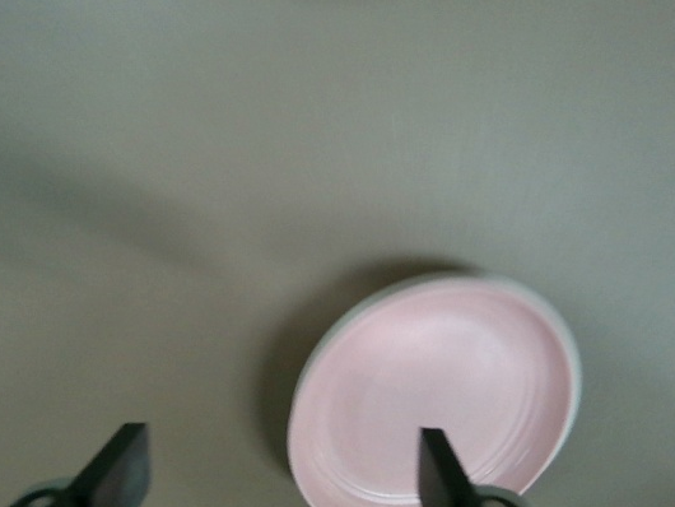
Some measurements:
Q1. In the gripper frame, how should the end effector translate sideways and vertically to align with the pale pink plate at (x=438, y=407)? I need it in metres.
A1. 0.09 metres to the right and 0.04 metres down

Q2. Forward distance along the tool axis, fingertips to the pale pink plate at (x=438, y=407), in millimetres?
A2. Approx. 165 millimetres

